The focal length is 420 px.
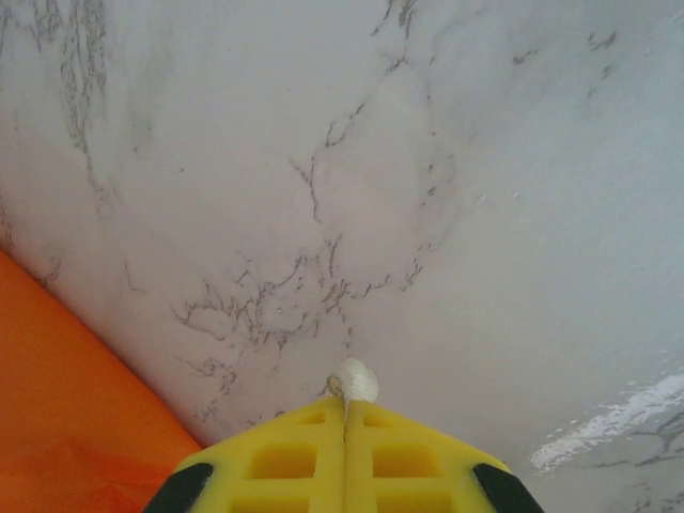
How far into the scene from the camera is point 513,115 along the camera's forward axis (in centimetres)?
9.2

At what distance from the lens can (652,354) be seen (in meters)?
0.10

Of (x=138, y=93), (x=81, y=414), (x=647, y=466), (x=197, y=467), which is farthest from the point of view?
(x=81, y=414)

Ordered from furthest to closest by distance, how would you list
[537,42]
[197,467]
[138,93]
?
[138,93] > [537,42] > [197,467]

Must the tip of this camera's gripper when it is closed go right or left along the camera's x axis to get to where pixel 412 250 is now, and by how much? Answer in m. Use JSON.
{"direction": "right", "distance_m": 0.019}

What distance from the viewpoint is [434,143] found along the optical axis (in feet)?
0.34

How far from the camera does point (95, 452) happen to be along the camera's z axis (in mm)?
174

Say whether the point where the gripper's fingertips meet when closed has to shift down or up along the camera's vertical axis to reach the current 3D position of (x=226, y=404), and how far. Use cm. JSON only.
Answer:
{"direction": "down", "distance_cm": 2.8}

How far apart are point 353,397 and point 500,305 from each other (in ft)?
0.15

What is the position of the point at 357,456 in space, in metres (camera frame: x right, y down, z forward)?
(0.003, 0.031, 0.067)

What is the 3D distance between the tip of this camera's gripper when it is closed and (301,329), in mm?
56

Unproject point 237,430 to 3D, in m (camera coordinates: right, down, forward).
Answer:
(-0.047, 0.076, 0.188)

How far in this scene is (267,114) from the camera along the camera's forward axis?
0.394 feet

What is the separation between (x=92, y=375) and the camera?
0.620ft

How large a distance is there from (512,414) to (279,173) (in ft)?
0.32

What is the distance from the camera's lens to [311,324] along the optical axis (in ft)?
0.47

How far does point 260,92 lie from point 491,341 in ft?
0.31

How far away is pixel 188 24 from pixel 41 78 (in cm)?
8.1

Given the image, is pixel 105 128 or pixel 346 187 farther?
pixel 105 128

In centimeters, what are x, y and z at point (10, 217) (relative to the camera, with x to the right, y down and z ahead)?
(-16.7, -2.1, 21.0)

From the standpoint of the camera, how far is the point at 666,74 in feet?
0.26

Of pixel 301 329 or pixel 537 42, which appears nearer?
pixel 537 42

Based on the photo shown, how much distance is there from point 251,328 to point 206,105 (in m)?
0.08

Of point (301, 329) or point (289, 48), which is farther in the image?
point (301, 329)

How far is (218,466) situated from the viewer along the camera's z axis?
0.06m

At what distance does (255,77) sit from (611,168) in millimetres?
92

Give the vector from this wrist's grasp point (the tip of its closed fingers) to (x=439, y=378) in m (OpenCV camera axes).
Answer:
(0.029, 0.000, 0.034)
